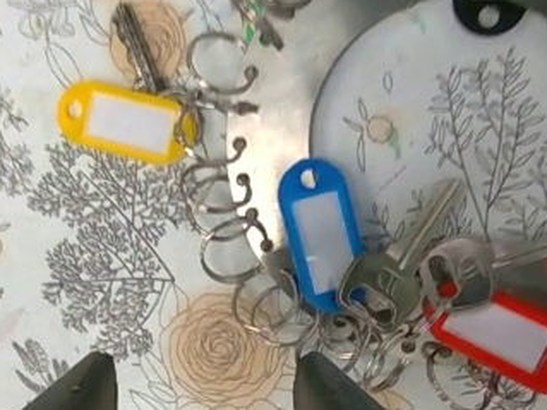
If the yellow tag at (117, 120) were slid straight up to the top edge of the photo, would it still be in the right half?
no

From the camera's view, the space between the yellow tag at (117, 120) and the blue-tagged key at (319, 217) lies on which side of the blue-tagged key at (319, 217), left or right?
left

